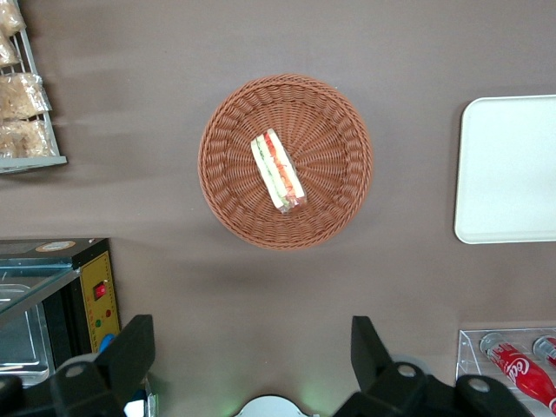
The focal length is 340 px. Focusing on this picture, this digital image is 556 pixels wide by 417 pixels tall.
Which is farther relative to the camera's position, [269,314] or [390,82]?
[269,314]

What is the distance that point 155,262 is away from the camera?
665 mm

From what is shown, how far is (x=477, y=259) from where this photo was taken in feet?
2.139

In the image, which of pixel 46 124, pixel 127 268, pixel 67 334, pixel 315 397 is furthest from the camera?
pixel 315 397

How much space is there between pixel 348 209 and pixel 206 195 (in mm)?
246

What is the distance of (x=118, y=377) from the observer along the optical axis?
0.117 metres

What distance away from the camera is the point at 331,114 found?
571 millimetres

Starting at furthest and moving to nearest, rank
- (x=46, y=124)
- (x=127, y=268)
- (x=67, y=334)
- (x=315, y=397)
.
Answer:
(x=315, y=397)
(x=127, y=268)
(x=46, y=124)
(x=67, y=334)

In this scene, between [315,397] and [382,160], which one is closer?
[382,160]

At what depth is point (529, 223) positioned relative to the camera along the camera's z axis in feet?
2.074

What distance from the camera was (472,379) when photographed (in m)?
0.099

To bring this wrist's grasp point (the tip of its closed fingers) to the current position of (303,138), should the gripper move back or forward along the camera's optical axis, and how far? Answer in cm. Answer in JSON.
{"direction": "forward", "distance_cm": 42.1}

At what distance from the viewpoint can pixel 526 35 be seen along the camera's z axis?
1.861ft

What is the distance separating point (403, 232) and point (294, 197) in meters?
0.264

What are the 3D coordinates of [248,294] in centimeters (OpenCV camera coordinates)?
(-6.5, 16.2, 67.6)

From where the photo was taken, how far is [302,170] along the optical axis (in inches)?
23.85

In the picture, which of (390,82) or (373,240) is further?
(373,240)

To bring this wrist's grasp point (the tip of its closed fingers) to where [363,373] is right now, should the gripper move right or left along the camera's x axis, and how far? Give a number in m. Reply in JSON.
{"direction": "right", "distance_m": 0.043}

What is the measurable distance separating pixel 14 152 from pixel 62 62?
0.177 metres

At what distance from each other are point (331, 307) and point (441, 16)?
0.559 m

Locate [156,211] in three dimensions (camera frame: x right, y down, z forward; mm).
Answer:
(-236, -3, 643)

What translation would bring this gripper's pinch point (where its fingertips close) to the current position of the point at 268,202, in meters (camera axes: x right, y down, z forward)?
(-0.009, -0.071, 0.458)

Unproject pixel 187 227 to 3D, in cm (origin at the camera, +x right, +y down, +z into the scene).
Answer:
(-17.9, 2.7, 64.8)

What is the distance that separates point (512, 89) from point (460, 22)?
150mm

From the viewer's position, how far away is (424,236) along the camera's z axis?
0.644 m

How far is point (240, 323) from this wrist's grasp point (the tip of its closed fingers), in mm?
559

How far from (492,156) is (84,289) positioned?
0.753 meters
